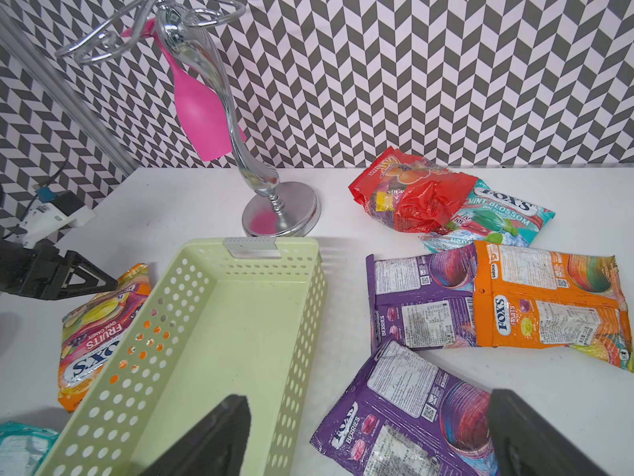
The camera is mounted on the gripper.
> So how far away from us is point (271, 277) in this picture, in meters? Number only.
0.41
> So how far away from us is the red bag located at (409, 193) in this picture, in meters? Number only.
0.40
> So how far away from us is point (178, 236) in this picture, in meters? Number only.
0.55
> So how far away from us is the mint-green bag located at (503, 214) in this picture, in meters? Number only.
0.38
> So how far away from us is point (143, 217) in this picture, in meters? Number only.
0.62
